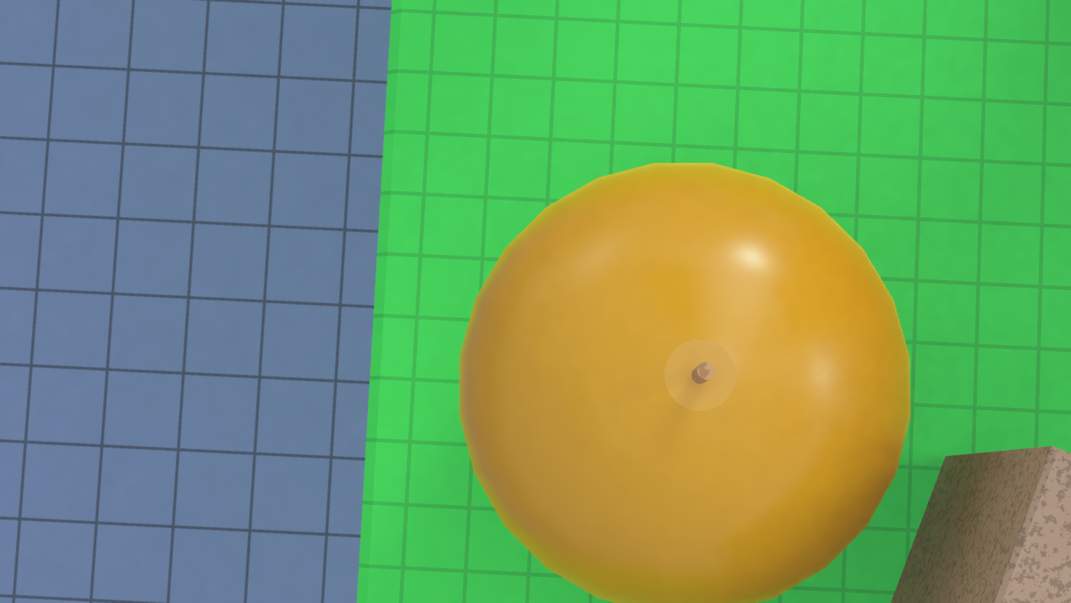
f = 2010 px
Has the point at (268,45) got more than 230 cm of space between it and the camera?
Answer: No.
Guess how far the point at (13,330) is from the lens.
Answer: Around 107.8 cm.
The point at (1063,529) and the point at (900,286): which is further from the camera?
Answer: It would be the point at (900,286).
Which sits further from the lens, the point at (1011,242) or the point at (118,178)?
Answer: The point at (118,178), I'd say.
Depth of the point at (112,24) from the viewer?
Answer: I'd say 109.4 cm.
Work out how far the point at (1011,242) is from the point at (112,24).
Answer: Just about 81.1 cm.
